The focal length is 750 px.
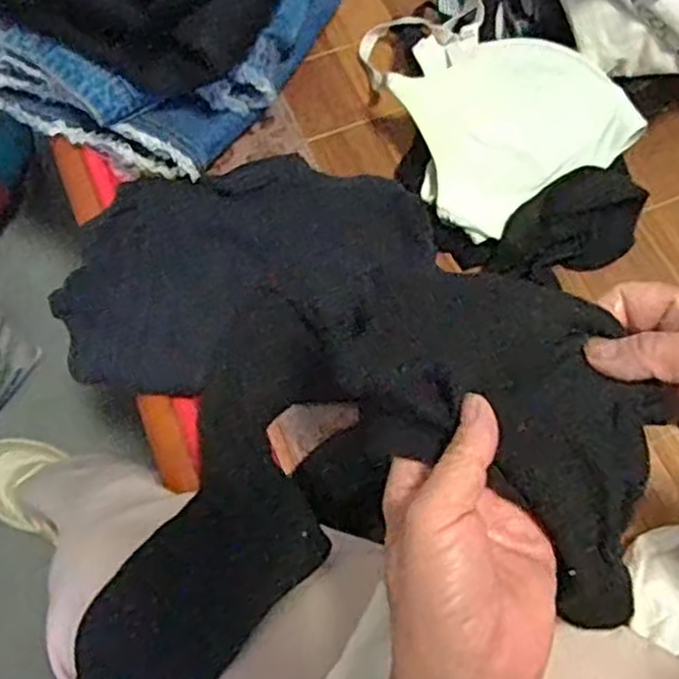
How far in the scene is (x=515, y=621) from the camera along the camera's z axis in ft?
0.987

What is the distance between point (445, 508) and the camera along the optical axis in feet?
0.972

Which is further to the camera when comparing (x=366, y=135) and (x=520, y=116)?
(x=366, y=135)

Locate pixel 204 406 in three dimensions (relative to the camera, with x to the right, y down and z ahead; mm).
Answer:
(-95, 45, 529)

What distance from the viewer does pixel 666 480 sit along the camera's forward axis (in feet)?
1.773

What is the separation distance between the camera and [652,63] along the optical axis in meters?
0.570

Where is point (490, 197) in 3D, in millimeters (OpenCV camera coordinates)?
(108, -104, 546)

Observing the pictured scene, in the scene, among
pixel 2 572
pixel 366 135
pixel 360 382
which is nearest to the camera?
pixel 360 382

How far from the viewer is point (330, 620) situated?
0.415 m

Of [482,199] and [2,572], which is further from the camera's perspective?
[2,572]

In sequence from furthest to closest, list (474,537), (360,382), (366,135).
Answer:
1. (366,135)
2. (360,382)
3. (474,537)

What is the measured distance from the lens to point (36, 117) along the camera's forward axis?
1.975ft

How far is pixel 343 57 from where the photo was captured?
63.3 centimetres

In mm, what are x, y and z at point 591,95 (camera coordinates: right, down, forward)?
(180, -177, 541)

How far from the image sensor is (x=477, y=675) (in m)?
0.288

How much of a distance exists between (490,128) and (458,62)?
6.4 centimetres

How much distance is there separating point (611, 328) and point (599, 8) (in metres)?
0.325

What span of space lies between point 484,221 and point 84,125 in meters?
0.324

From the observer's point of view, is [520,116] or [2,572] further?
[2,572]

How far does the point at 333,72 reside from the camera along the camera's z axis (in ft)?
2.060

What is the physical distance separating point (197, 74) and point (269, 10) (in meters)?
0.080

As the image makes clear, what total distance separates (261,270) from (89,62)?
0.204 meters

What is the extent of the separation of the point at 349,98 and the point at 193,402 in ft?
0.931
